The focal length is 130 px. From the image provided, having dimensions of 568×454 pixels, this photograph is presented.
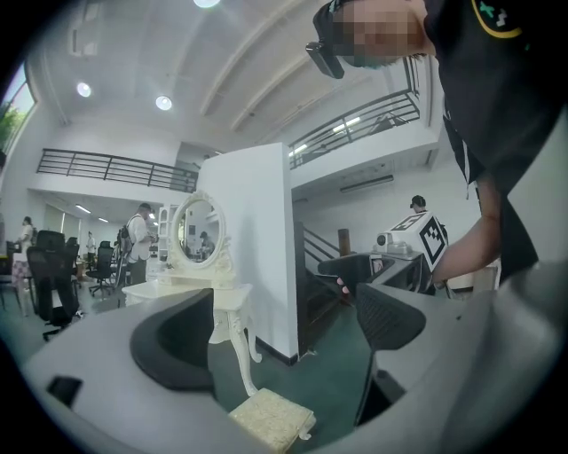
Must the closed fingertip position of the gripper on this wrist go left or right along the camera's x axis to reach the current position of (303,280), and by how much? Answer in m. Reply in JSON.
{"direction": "right", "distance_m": 0.143}

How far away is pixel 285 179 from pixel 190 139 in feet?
17.054

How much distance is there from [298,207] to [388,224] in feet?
8.239

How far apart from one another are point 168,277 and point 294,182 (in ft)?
8.905

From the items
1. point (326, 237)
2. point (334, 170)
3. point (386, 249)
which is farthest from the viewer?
point (326, 237)

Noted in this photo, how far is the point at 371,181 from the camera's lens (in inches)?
107.18

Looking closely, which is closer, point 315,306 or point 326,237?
point 315,306

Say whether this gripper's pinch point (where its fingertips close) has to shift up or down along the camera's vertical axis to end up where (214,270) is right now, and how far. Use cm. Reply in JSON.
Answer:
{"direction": "down", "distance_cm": 30.6}

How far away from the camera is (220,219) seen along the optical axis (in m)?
1.052

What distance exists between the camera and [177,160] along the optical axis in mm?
3842

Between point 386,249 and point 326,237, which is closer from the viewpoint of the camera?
point 386,249

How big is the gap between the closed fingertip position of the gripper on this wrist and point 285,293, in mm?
983

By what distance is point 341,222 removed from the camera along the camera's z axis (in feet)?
10.951

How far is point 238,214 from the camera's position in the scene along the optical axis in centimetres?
152.0

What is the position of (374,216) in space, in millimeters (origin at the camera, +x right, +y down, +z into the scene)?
(2121, -226, 2852)

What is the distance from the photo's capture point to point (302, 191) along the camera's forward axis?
3.277 m

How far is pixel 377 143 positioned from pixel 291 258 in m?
2.412

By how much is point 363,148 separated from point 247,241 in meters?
2.439

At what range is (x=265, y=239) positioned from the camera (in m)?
1.168

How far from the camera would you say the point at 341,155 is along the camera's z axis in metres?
2.244

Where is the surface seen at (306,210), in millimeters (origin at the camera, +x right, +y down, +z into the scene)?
(642, -469, 3949)

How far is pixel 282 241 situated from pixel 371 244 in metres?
2.785

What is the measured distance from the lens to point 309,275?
7.858 feet

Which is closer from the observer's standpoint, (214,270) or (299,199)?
(214,270)

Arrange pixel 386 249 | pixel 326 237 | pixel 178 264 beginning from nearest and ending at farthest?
pixel 386 249 < pixel 178 264 < pixel 326 237

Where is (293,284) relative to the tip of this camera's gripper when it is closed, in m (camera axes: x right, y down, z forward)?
(0.057, 0.407, 0.899)

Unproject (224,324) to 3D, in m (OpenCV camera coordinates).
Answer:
(-0.338, 0.558, 0.615)
